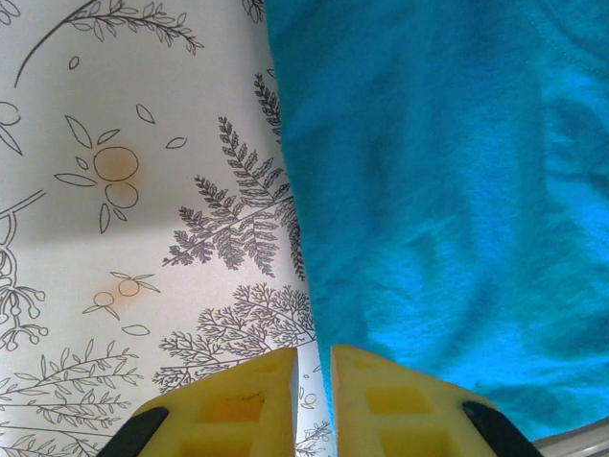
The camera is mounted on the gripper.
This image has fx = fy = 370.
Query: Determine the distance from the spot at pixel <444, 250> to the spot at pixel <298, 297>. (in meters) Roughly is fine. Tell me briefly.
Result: Going straight from the spot at pixel <444, 250> to the spot at pixel <298, 297> covers 0.06 meters.
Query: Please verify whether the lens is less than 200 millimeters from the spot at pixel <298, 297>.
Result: yes
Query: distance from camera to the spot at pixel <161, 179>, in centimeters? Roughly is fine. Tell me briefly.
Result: Along the camera's viewing axis, the spot at pixel <161, 179> is 12 centimeters out.
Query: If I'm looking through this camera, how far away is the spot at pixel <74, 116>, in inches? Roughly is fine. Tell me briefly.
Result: The spot at pixel <74, 116> is at a depth of 4 inches.
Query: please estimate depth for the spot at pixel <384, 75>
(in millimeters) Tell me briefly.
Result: The distance from the camera to the spot at pixel <384, 75> is 119 millimeters.
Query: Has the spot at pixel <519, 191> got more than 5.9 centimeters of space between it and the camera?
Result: yes
